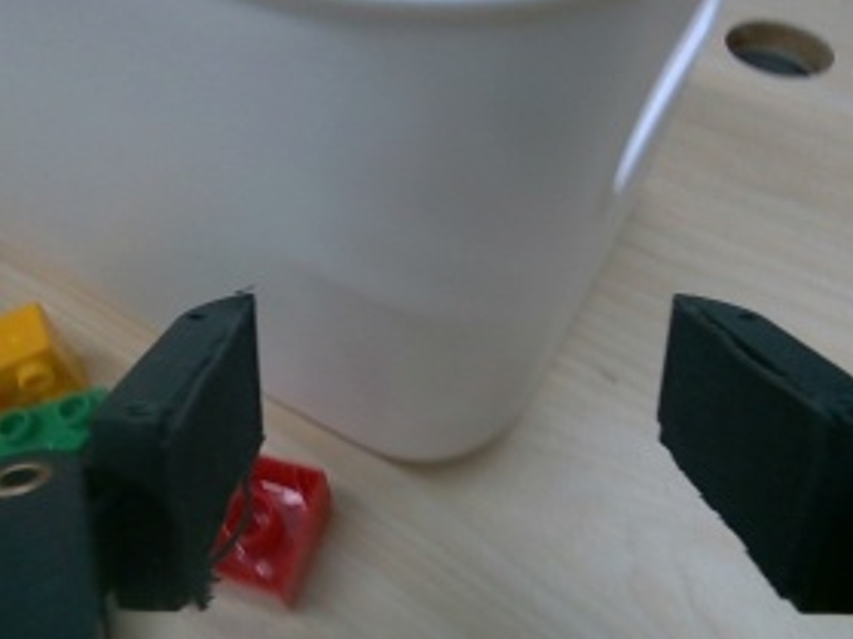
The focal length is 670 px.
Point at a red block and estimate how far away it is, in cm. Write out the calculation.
Location: (276, 545)
Opposite edges: (248, 584), (298, 466)
Apparent span = sqrt((298 - 248)**2 + (584 - 466)**2) = 128 px
Real span ~ 3.0 cm
Depth = focal length * real span / apparent span = 670 * 3.0 / 128 = 15.7 cm
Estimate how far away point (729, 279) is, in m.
0.23
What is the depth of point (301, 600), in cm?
17.2
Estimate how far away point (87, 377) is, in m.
0.21
